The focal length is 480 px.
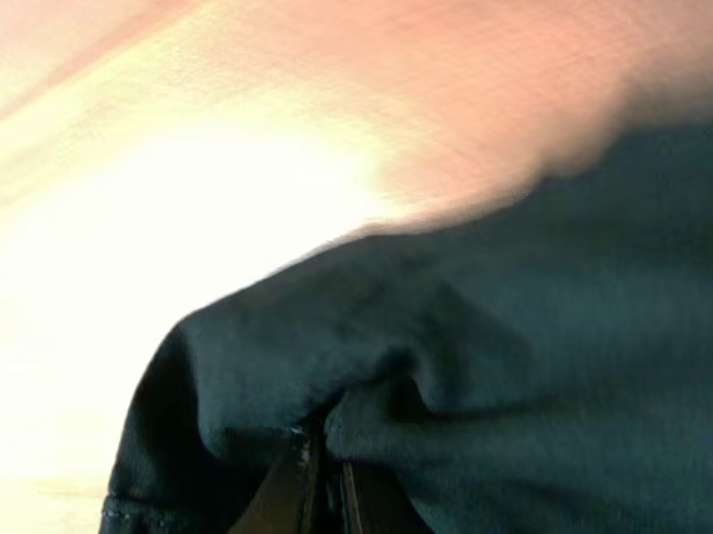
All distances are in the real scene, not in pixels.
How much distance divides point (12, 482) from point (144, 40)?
0.443 meters

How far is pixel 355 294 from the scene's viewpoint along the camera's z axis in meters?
0.301

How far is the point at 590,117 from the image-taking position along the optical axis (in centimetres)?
24.5

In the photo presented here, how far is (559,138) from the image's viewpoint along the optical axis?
25.1 centimetres

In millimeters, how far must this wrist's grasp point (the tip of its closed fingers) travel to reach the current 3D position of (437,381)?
179

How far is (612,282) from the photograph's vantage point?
0.242 metres

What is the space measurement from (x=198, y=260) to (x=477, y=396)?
22.3 centimetres

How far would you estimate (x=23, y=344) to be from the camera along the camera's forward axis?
464mm

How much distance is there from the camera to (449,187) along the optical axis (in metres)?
0.276

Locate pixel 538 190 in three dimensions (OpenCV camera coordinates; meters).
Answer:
(0.095, -0.040, 0.256)

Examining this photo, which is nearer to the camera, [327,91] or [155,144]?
[327,91]

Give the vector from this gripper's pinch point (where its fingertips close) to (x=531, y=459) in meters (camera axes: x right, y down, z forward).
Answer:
(0.091, 0.062, 0.148)

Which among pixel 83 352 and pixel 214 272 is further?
pixel 83 352

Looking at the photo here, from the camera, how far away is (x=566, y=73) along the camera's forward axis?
251mm

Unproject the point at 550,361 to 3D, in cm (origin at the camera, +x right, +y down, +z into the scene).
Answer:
(10.0, 4.9, 25.3)

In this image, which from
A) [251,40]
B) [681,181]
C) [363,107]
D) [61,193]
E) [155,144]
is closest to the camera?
[681,181]

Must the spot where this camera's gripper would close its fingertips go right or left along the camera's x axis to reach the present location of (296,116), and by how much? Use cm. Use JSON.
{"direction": "left", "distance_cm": 3.7}

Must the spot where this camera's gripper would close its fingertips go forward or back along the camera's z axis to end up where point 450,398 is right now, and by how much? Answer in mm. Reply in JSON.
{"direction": "forward", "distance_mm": 167}

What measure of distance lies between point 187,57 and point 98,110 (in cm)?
11.3

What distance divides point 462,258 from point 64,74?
0.417 metres

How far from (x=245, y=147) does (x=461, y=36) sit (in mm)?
162

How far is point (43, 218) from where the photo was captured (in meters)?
0.457

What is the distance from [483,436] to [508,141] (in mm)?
157

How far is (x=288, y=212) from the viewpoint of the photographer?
1.065 feet

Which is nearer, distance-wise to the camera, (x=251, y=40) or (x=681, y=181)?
(x=681, y=181)

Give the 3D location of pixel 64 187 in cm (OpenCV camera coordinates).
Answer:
(-27.6, -7.5, 44.2)

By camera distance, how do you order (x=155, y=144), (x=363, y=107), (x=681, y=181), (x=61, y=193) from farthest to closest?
(x=61, y=193) > (x=155, y=144) > (x=363, y=107) > (x=681, y=181)
